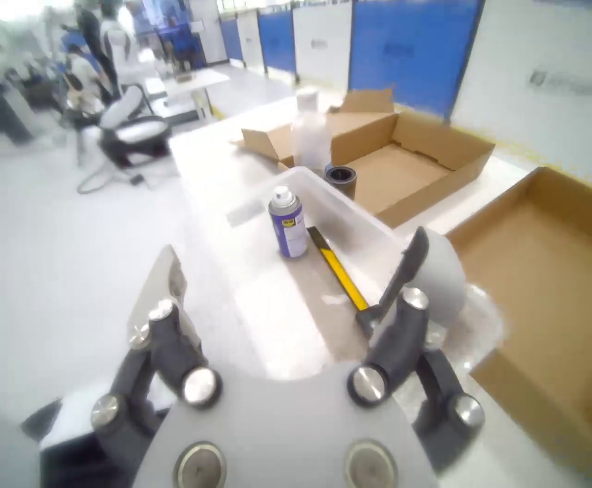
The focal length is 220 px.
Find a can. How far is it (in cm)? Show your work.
Location: (287, 225)
Endpoints: (273, 226), (303, 217)
Size in pixels = sqrt((303 - 273)**2 + (226 - 217)**2) = 31 px
True size ~ 4.1 cm
Distance = focal length * true size / size in pixels = 220 * 4.1 / 31 = 29.1 cm
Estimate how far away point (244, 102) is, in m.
3.42
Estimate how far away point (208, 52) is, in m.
5.18
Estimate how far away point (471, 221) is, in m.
0.28
